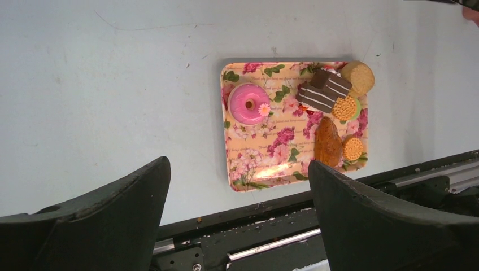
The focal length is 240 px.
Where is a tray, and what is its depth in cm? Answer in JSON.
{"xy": [266, 165], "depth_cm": 43.3}
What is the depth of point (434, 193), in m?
0.525
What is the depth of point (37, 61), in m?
0.315
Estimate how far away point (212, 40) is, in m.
0.386
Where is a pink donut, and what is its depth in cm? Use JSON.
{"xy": [248, 96], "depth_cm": 37.9}
